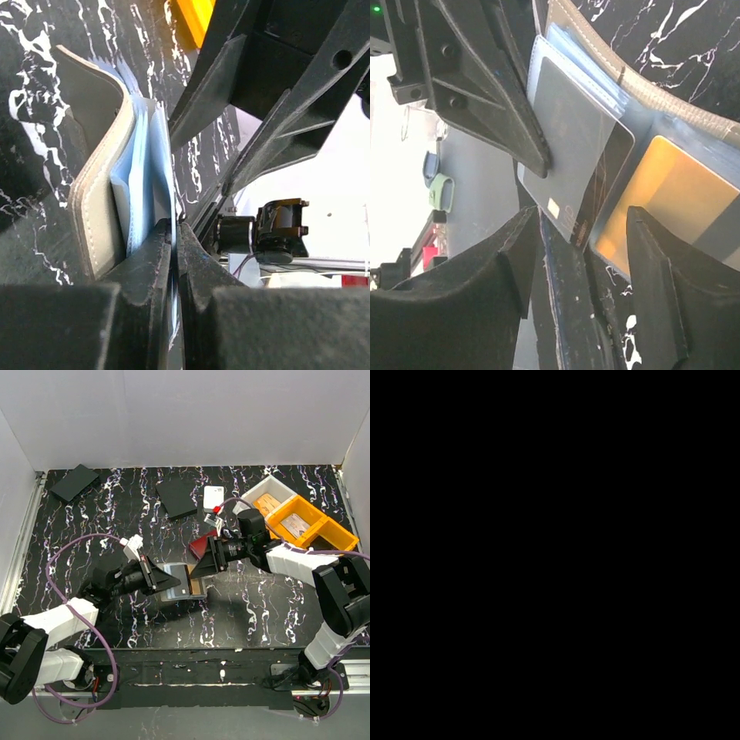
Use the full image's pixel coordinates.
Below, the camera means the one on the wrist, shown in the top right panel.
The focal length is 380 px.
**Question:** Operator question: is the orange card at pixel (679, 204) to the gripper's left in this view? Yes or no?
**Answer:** No.

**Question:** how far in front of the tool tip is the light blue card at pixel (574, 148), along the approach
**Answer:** Around 2.5 cm.

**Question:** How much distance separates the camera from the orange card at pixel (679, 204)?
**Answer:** Around 13.8 cm.

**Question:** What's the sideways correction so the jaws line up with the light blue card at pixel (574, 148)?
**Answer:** 0.3 cm to the right.

